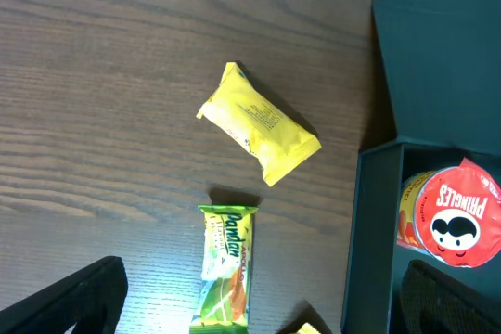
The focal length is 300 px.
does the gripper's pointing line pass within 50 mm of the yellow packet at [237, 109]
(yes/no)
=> yes
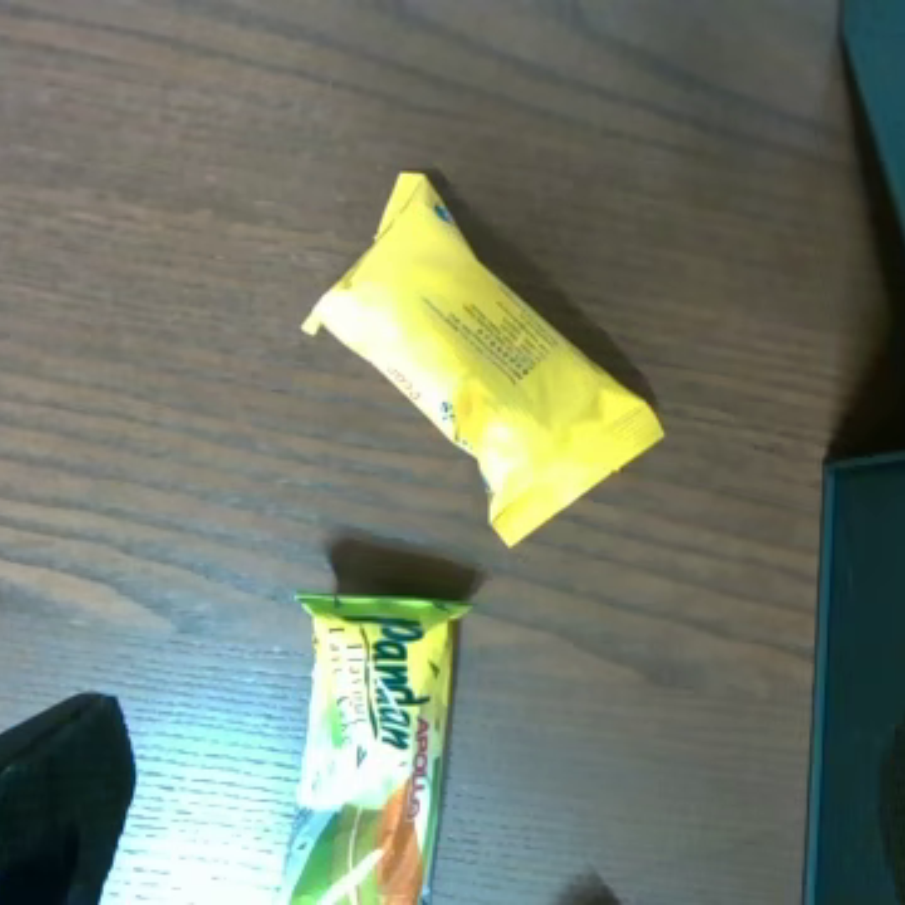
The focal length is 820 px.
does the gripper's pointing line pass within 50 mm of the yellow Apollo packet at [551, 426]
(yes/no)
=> yes
